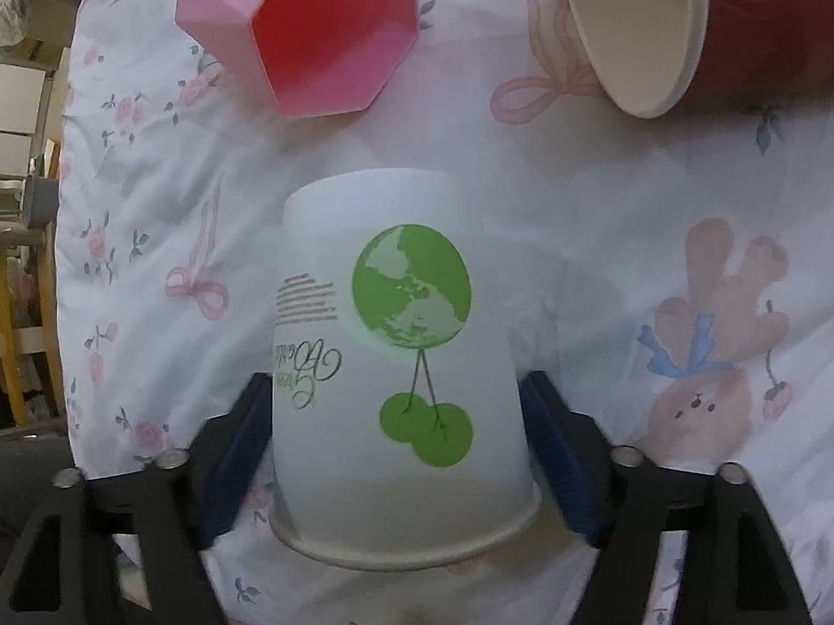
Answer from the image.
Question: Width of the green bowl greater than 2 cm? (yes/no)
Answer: no green bowl visible

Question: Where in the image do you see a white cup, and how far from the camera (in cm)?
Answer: (400, 361), 7.9 cm

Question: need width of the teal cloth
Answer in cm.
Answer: teal cloth not found

